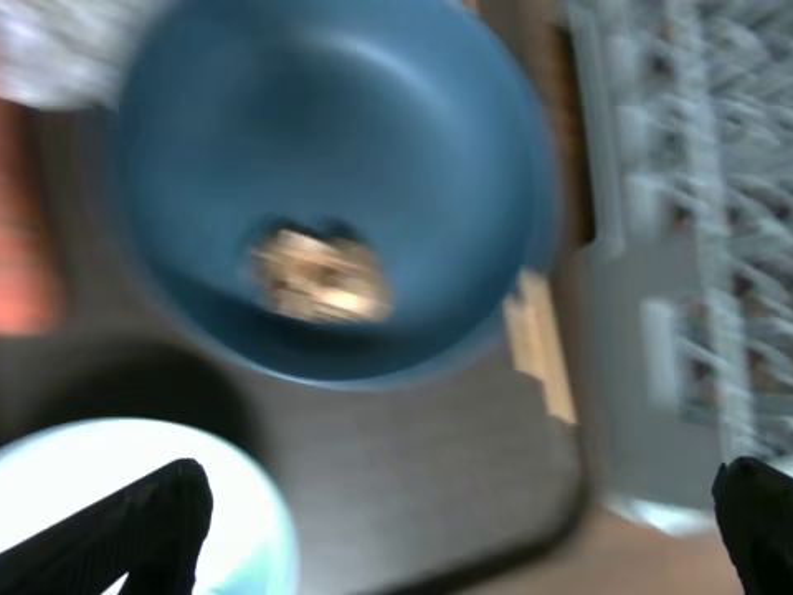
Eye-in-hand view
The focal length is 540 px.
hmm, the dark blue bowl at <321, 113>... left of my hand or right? left
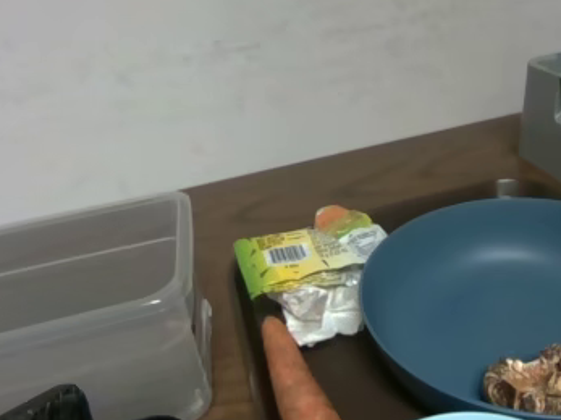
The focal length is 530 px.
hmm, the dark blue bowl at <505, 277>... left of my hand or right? right
